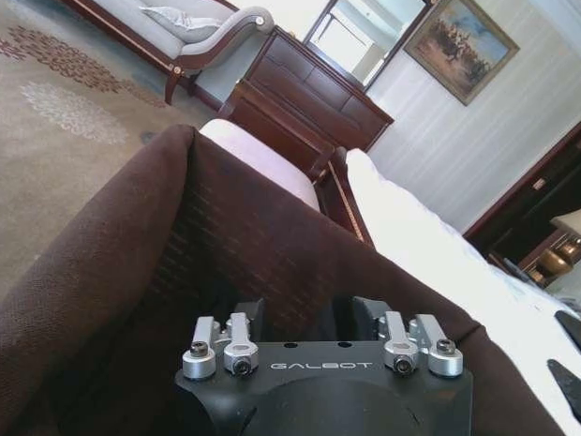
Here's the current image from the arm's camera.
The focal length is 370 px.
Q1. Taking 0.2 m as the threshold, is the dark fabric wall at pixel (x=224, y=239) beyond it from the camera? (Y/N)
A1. Y

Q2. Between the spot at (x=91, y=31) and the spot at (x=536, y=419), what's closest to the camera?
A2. The spot at (x=536, y=419) is closest.

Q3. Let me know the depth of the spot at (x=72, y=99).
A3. The camera is 1.73 m from the spot at (x=72, y=99).

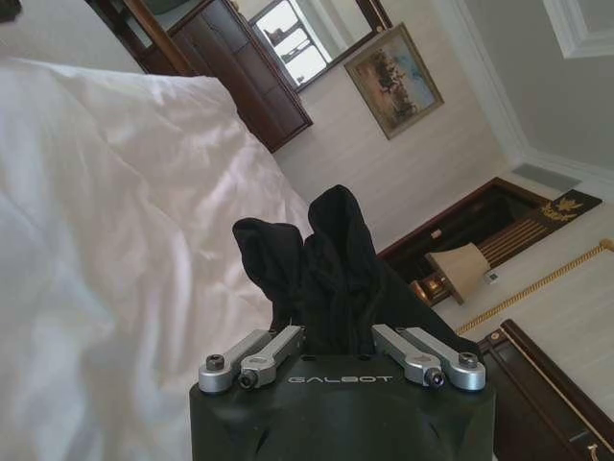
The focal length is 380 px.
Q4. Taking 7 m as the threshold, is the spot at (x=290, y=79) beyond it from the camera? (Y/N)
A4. N

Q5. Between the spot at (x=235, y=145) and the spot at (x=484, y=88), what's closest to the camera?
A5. The spot at (x=235, y=145) is closest.

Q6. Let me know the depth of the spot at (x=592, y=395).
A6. The camera is 1.81 m from the spot at (x=592, y=395).

